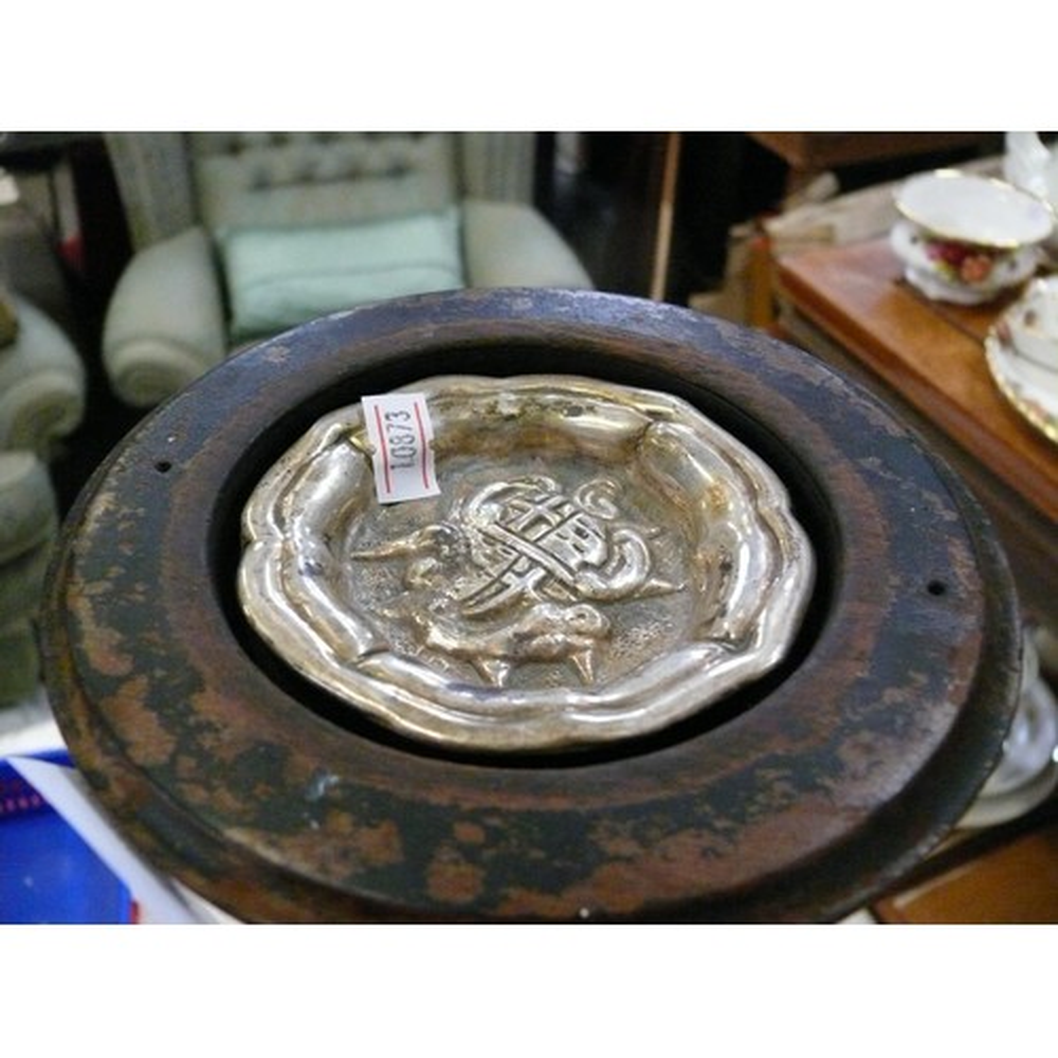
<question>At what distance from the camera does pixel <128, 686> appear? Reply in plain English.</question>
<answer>The depth at pixel <128, 686> is 178 centimetres.</answer>
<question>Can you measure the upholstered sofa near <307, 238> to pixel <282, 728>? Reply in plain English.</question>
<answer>The estimated distance from pixel <282, 728> to the upholstered sofa near <307, 238> is 160 centimetres.</answer>
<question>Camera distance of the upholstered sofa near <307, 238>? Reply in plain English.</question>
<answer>The depth at the upholstered sofa near <307, 238> is 316 centimetres.</answer>
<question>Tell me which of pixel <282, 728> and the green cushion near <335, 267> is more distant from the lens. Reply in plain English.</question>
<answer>Comparing the green cushion near <335, 267> and pixel <282, 728>, the more distant object is the green cushion near <335, 267>.</answer>
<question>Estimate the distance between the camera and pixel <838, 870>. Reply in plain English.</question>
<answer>The depth at pixel <838, 870> is 170 centimetres.</answer>
